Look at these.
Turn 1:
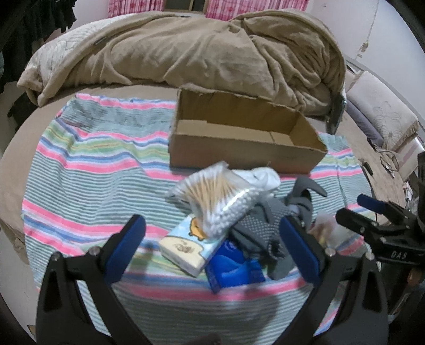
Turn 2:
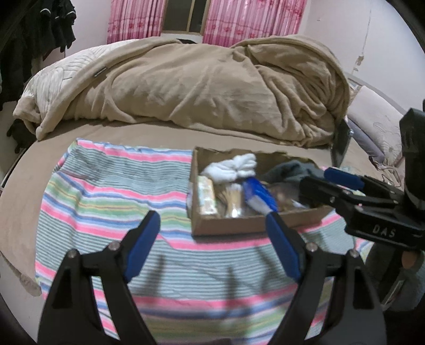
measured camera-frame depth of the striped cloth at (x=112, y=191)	24 cm
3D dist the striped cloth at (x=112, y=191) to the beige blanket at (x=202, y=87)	33 cm
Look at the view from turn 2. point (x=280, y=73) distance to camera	43 cm
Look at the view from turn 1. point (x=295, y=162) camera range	24 cm
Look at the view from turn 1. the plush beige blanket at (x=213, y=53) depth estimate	37 cm
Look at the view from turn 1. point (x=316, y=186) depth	17 cm
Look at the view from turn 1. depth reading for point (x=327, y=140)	40 cm
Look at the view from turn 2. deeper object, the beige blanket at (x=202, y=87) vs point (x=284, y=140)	point (x=284, y=140)
